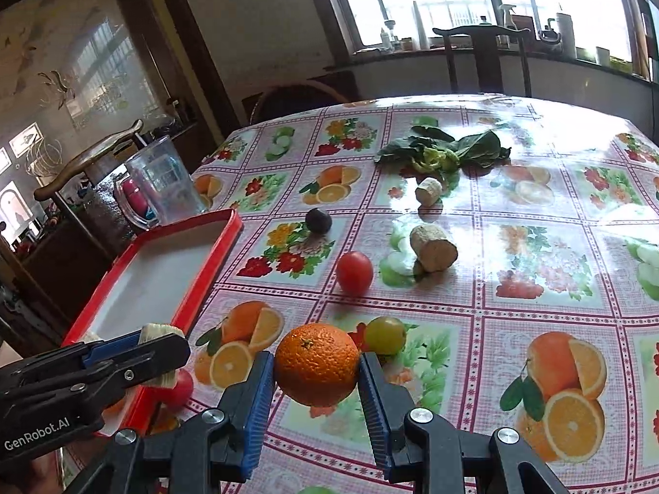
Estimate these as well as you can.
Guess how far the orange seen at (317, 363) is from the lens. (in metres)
It's about 0.109 metres away.
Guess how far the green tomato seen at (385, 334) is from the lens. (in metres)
It's about 0.183 metres away.
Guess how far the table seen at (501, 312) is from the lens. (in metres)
It's about 0.184 metres away.
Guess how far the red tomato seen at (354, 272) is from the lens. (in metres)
It's about 0.225 metres away.
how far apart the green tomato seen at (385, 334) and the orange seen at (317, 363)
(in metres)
Around 0.086 metres.
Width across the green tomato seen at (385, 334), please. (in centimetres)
Maybe 2.8 centimetres.
